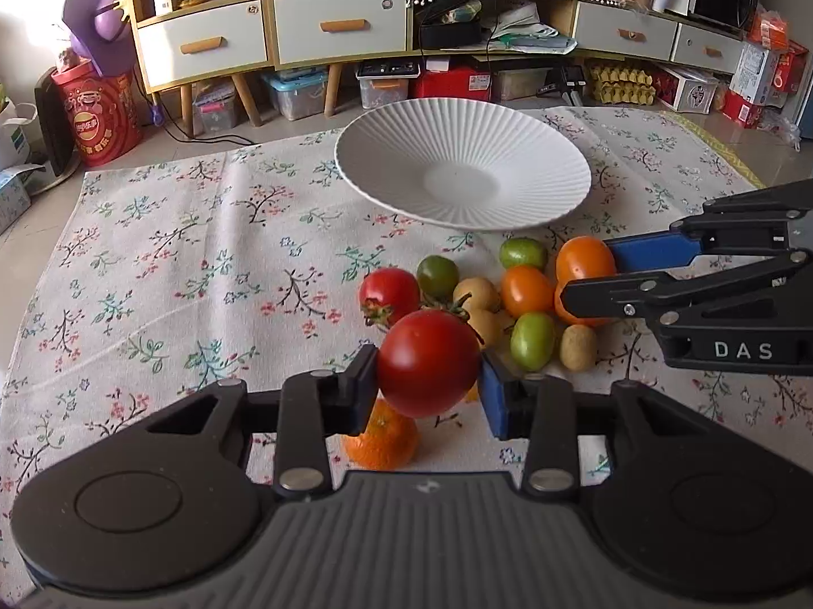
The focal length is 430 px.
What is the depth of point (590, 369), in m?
0.24
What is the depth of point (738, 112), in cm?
142.1
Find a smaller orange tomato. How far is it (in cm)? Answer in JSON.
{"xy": [527, 291], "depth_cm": 25.4}
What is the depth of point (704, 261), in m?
0.30
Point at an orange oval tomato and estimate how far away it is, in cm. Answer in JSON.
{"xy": [584, 256], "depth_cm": 19.2}
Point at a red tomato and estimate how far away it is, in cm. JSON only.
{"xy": [429, 358], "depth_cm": 12.9}
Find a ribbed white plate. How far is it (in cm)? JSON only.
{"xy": [476, 166], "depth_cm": 38.4}
